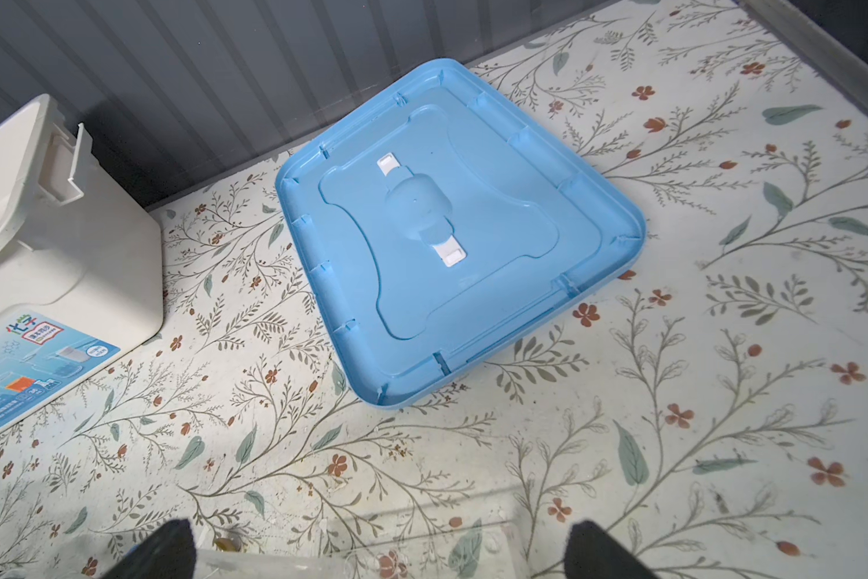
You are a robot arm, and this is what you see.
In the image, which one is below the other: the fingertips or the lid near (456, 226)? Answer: the fingertips
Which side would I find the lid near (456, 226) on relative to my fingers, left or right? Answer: right
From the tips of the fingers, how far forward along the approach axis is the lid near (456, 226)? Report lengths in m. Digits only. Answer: 0.282
